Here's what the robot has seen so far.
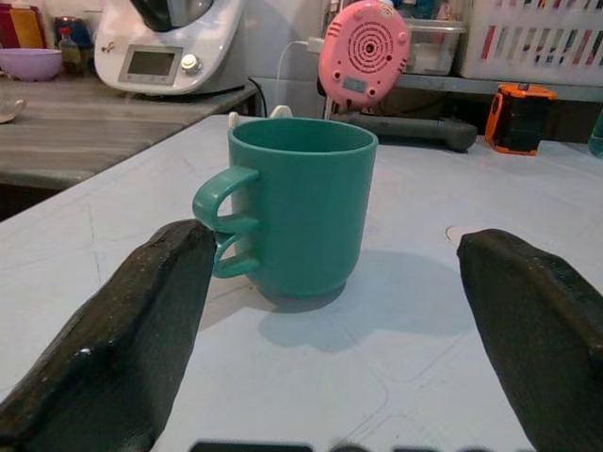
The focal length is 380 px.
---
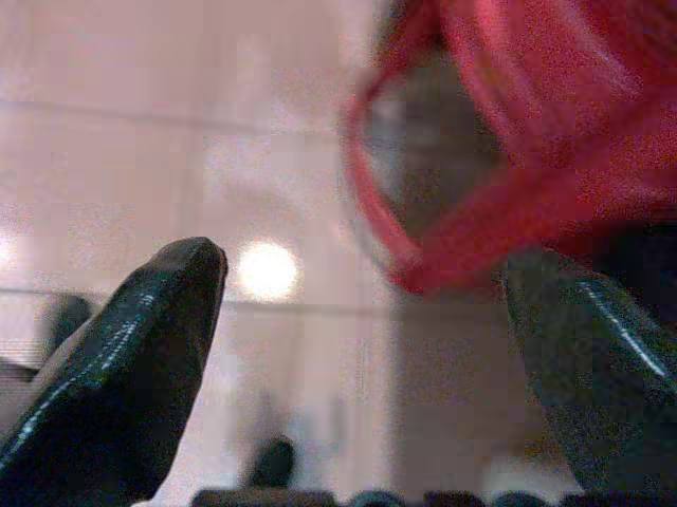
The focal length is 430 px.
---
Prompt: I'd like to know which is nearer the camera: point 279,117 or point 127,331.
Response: point 127,331

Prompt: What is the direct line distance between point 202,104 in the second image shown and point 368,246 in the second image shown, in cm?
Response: 35.7 centimetres

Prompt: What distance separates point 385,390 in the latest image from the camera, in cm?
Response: 63.9 centimetres

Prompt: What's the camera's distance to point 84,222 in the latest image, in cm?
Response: 63.7 centimetres

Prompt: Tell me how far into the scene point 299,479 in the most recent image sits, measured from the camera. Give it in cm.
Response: 59.5 centimetres

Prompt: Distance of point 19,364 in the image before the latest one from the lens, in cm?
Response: 17.6 centimetres

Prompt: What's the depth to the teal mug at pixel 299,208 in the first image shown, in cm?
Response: 18.3 centimetres

